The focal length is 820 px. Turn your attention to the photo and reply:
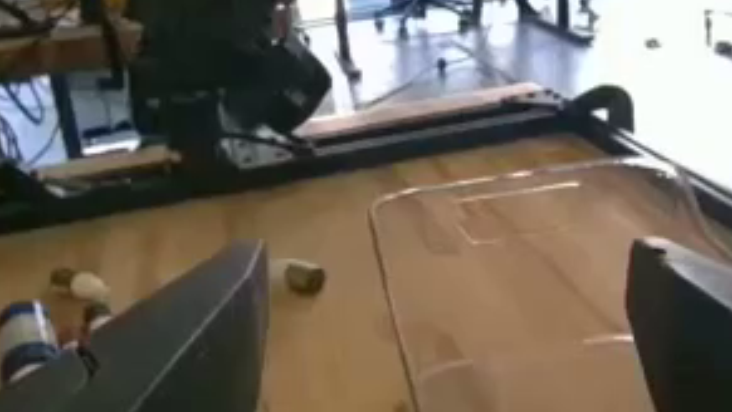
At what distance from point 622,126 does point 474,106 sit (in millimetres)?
157

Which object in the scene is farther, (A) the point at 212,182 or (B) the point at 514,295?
(A) the point at 212,182

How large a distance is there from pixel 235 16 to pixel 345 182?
9.04 inches

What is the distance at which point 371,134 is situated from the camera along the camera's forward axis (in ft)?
2.729

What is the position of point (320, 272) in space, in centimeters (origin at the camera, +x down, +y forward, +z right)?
(4.5, 57.3, -3.1)

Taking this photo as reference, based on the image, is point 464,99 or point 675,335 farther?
point 464,99

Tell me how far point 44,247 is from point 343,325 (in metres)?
0.307

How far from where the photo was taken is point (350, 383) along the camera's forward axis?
18.62 inches

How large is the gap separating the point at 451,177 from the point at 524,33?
3.954 metres

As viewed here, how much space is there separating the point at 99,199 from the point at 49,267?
0.096 metres

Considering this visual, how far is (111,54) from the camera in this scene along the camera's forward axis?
151.4 cm

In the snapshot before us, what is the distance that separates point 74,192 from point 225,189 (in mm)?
133

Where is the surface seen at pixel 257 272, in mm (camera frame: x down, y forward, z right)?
(8, 101, -13)

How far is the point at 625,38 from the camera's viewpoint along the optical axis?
171.51 inches

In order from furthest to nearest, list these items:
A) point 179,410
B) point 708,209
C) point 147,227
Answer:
1. point 147,227
2. point 708,209
3. point 179,410

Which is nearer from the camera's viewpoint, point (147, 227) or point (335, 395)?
point (335, 395)

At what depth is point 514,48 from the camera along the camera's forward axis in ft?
13.823

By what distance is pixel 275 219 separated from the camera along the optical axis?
696 millimetres

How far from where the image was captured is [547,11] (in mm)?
4452

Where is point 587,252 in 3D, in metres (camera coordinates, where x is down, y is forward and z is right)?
(0.032, 0.583, 0.157)

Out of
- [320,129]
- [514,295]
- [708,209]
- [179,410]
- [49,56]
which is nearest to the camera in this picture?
[179,410]

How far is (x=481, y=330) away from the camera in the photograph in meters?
0.506

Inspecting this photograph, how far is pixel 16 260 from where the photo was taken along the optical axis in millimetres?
676
